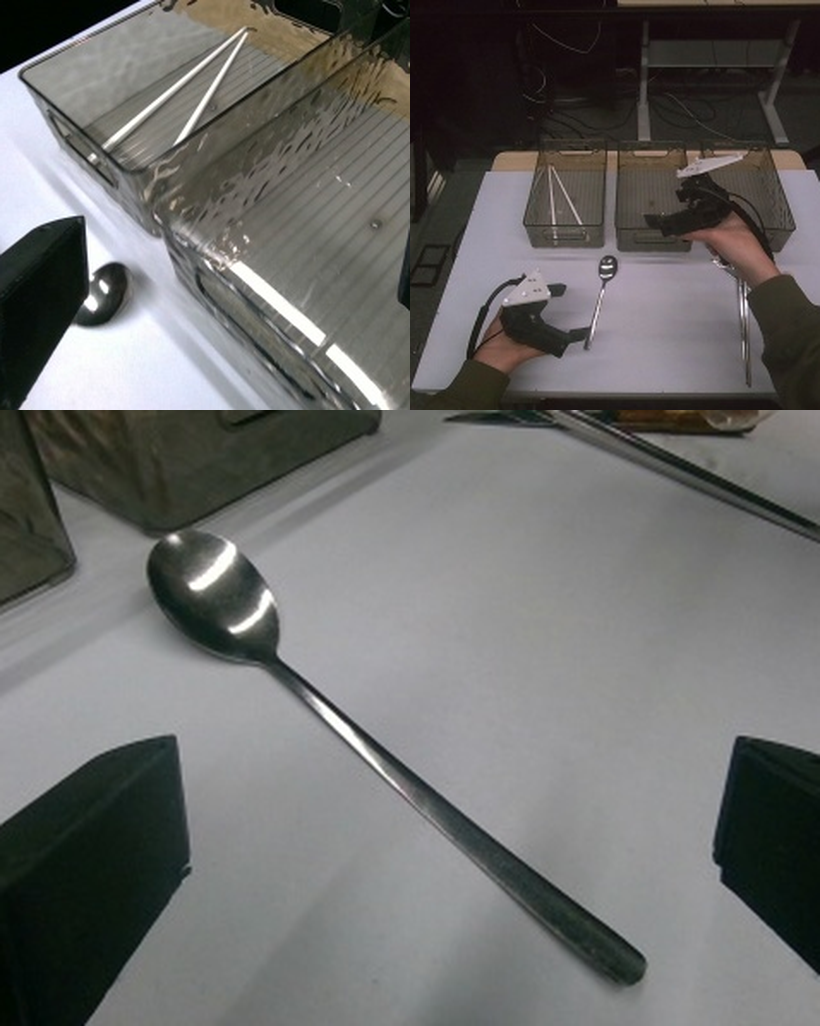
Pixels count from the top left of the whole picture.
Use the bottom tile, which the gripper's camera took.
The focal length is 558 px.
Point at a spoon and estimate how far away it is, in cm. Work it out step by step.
Location: (370, 744)
Edge pixels: (161, 542), (584, 964)
Apparent span = sqrt((584 - 161)**2 + (964 - 542)**2) = 598 px
Actual span ~ 17.5 cm
Distance from the camera = focal length * actual span / apparent span = 558 * 17.5 / 598 = 16.3 cm
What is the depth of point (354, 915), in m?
0.133
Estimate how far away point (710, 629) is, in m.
0.222
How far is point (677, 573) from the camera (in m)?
0.245
